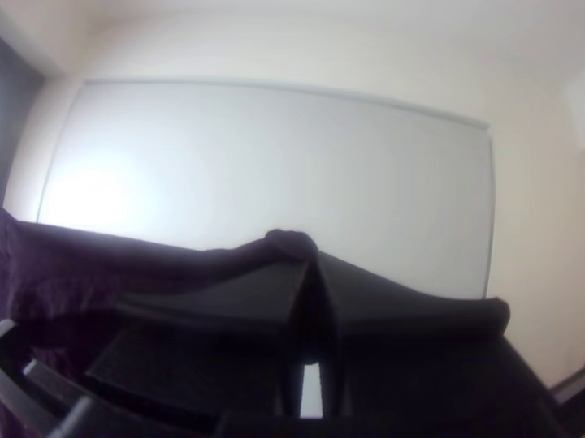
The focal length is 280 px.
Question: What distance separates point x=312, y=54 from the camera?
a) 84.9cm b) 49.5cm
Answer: a

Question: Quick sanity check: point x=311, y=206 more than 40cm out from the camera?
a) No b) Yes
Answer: b

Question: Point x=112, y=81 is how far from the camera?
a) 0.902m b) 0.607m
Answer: a

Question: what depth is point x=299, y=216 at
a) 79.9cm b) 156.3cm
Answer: a

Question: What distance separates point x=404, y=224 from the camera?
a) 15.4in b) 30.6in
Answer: b

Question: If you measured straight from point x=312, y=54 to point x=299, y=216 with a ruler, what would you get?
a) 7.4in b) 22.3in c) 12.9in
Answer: b

